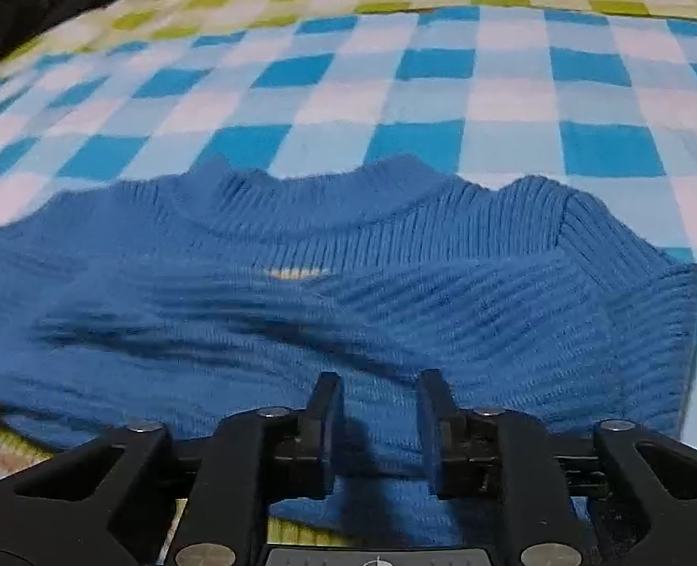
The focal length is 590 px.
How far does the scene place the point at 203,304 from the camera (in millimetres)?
195

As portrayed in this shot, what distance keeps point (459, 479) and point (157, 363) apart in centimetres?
13.1

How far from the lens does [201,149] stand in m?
0.34

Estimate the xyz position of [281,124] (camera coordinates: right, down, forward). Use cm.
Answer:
(-4.3, -9.9, 35.2)

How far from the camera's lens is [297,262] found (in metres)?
0.23

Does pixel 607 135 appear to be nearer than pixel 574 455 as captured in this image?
No

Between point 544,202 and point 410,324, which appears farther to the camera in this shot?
point 544,202

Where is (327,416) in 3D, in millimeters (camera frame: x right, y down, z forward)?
(-4, 24, 102)

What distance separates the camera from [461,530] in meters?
0.14

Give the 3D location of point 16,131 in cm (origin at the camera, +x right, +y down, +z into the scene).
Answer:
(-28.6, -12.3, 42.2)

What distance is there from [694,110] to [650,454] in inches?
12.22

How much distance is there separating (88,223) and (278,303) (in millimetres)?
144

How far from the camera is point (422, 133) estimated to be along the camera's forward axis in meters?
0.32

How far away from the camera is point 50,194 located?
33.4 cm

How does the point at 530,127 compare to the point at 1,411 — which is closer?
the point at 1,411

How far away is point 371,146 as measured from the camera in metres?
0.32

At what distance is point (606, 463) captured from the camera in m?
0.08

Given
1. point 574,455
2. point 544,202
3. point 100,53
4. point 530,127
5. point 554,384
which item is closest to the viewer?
point 574,455

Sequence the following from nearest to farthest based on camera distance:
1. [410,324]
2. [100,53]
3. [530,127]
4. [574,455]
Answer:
[574,455] < [410,324] < [530,127] < [100,53]

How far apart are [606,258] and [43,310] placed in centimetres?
22.1

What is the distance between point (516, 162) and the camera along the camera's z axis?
28.5 cm

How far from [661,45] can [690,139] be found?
146 mm
